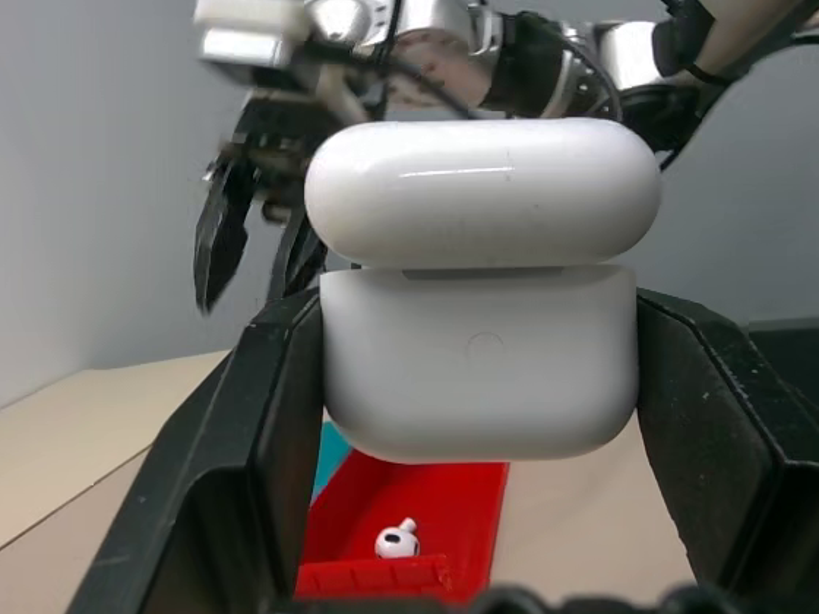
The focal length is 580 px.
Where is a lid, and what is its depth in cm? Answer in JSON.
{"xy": [481, 196], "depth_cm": 7.6}
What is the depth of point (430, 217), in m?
0.077
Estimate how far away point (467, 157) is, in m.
0.076
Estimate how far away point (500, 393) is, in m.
0.085
